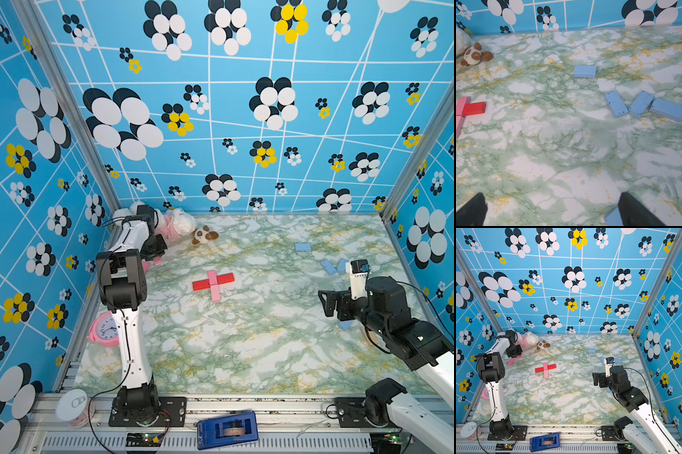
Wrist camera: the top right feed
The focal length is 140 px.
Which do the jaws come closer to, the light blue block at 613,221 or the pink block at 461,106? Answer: Should be the light blue block.
